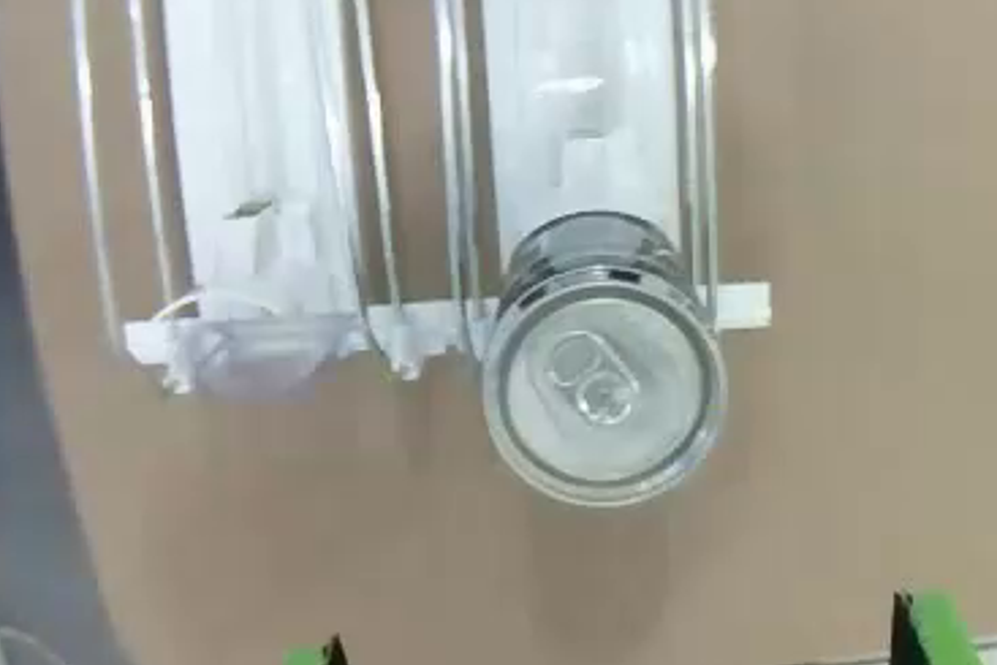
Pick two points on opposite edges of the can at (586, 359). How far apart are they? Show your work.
True span ≈ 5.3 cm
Opposite edges: (484, 359), (721, 359)
Apparent span = 721 − 484 = 237 px
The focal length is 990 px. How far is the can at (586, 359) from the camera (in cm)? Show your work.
Distance from the camera = focal length × true span ÷ apparent span = 990 × 5.3 ÷ 237 = 22.1 cm
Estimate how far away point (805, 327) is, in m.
0.37
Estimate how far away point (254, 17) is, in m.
0.33
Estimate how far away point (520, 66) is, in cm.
33.1
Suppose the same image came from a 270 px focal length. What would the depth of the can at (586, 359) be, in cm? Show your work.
Distance from the camera = focal length × true span ÷ apparent span = 270 × 5.3 ÷ 237 = 6.0 cm
